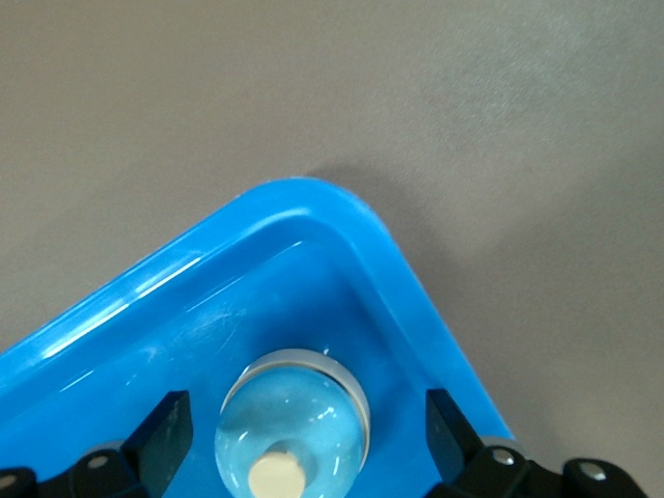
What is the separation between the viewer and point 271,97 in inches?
6.64

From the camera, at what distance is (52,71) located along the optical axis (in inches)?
6.95

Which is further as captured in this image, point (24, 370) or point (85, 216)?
point (85, 216)

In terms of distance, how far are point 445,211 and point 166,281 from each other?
0.112m

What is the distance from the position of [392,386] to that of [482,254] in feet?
0.223

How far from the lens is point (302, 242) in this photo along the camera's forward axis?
169 millimetres

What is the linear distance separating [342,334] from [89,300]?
0.325 ft

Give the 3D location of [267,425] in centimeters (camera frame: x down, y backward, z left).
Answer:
(6.3, -14.4, 2.4)

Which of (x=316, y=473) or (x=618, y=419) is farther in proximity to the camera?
(x=618, y=419)

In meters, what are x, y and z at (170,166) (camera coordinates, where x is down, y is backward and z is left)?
(-0.037, -0.176, 0.072)

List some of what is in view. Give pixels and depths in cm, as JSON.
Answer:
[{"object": "bell", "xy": [294, 422], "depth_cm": 14.4}]

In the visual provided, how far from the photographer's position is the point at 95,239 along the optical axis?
0.597ft

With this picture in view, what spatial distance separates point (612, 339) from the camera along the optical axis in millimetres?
164

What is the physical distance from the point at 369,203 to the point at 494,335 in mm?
76

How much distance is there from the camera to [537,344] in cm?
16.7

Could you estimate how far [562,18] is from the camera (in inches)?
6.10

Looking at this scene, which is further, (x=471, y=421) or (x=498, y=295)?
(x=498, y=295)

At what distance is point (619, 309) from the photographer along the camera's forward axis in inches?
6.40
